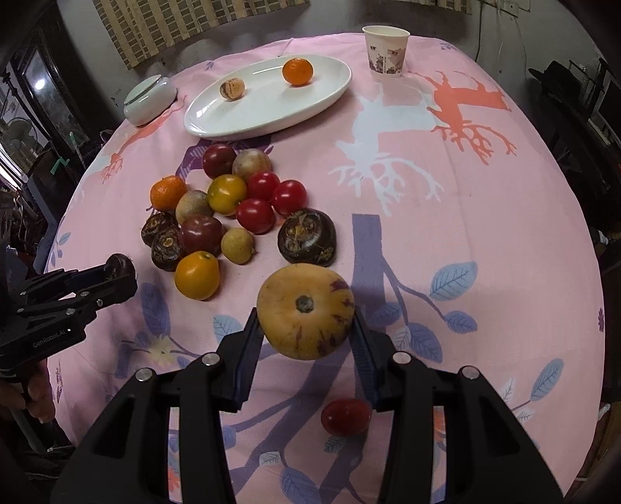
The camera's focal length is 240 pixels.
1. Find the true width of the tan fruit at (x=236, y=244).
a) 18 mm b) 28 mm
b)
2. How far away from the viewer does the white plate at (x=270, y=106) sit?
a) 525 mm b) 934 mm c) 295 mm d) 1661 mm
c)
